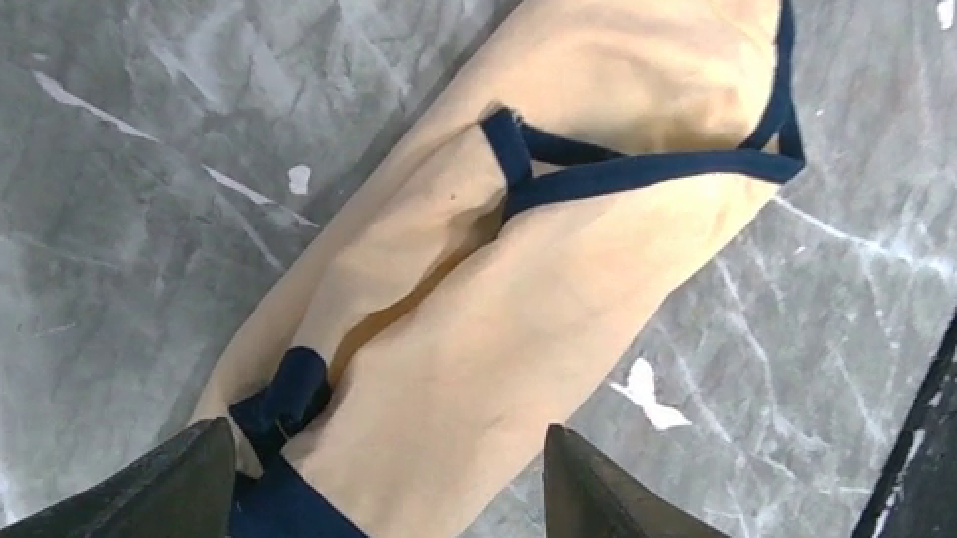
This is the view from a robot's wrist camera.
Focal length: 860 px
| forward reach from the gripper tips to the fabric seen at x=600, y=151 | 4 in |
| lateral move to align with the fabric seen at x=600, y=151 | 2 in to the right |
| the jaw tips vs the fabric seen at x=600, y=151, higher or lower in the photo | lower |
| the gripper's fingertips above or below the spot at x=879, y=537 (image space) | above |
